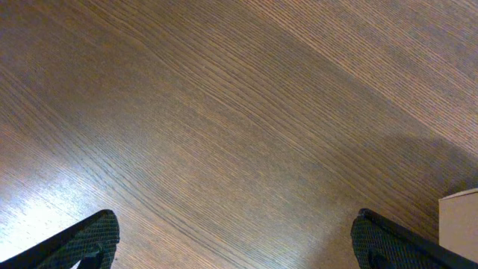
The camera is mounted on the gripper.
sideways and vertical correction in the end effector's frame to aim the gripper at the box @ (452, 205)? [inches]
8.6 inches right, then 4.0 inches down
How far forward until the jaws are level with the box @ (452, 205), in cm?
12.0 centimetres
